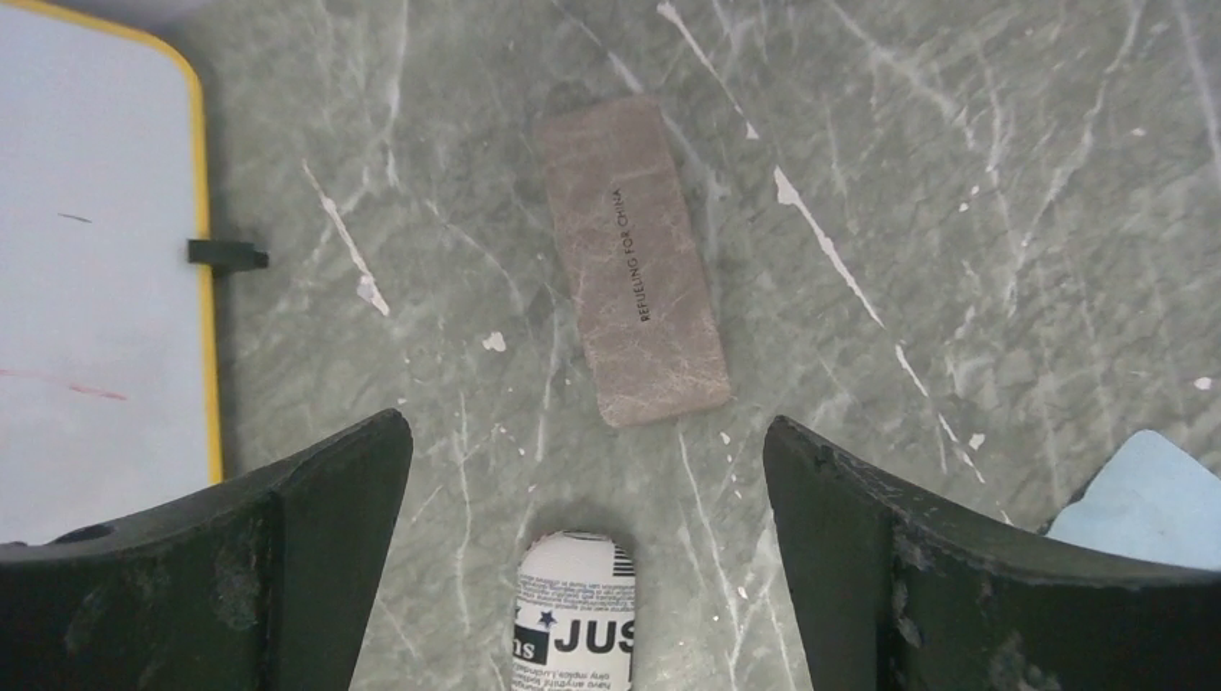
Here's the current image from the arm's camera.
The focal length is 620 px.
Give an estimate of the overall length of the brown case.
Approximately 158 mm
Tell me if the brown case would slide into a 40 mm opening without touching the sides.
No
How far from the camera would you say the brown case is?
Approximately 306 mm
